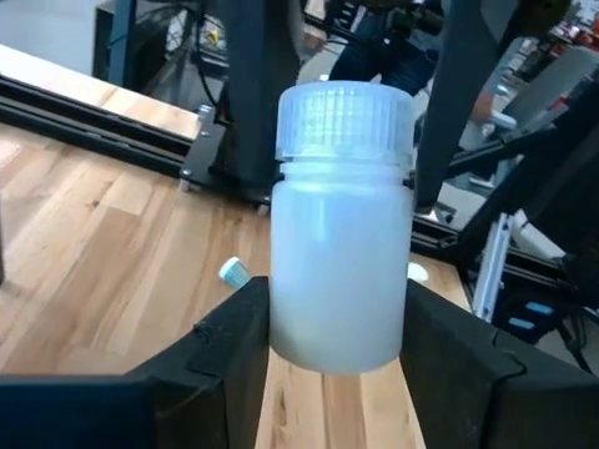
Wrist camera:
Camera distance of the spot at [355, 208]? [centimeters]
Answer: 8.7
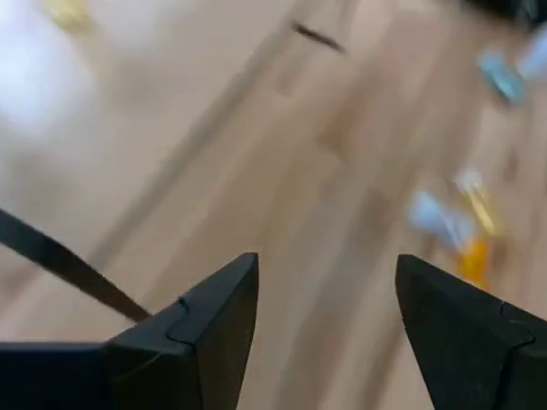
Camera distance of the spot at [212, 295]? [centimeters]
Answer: 7.7
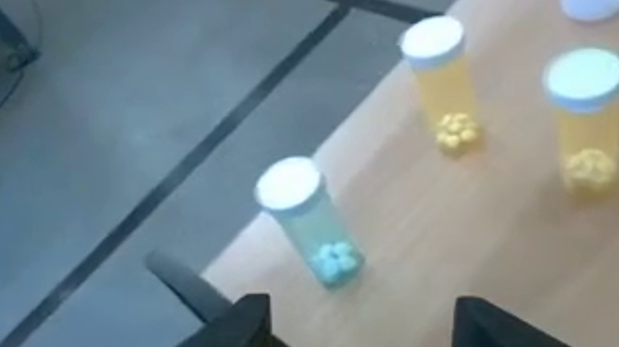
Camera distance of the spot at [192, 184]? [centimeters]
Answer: 192.0
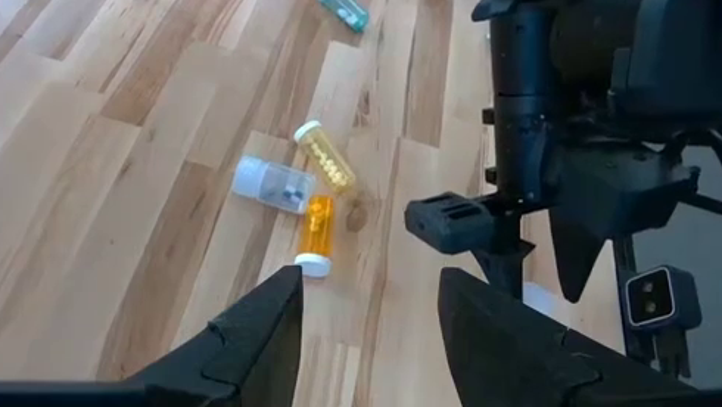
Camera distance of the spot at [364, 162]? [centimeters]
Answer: 44.1
